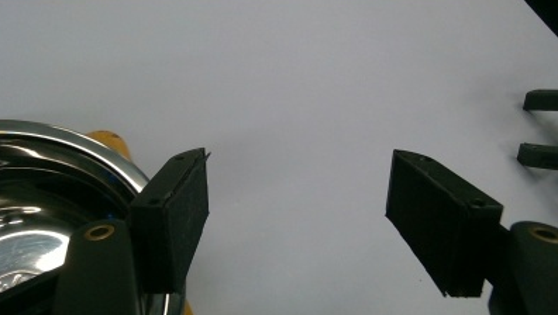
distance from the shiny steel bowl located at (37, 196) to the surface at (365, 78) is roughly 259 mm
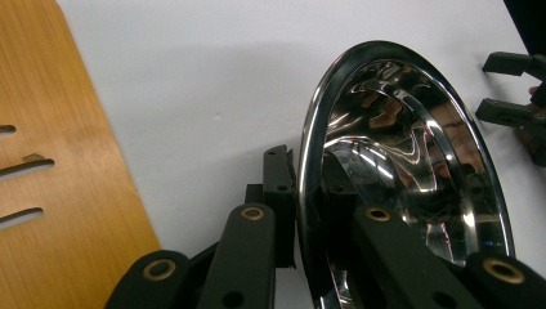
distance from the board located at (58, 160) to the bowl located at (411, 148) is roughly 173 mm
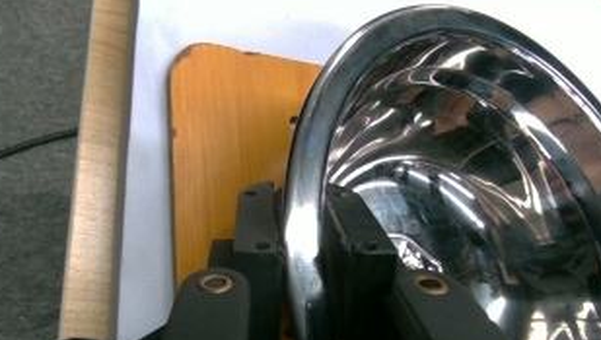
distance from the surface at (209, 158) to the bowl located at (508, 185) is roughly 96 mm
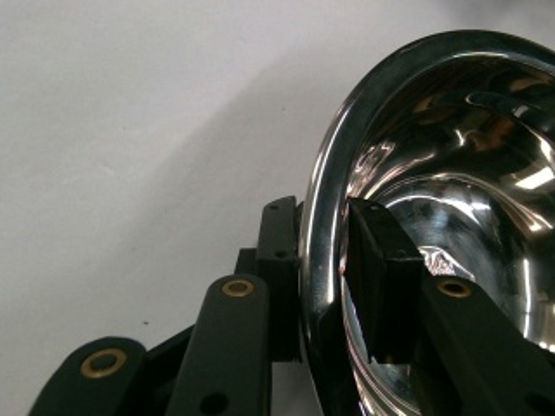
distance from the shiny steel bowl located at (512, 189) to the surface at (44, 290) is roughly 140 mm
